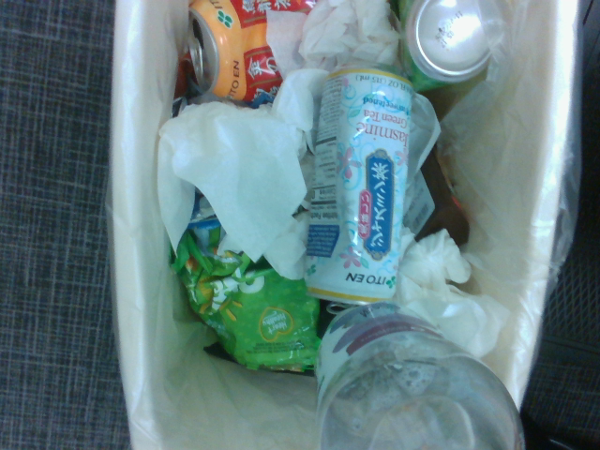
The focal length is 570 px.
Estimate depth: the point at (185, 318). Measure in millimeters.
414 mm
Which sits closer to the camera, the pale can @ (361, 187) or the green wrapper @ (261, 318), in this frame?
the pale can
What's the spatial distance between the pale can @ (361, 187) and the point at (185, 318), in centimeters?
17.3 cm
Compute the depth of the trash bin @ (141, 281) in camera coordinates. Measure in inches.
10.7 in
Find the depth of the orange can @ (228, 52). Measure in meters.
0.346 m
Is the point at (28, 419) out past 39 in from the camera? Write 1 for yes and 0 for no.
0
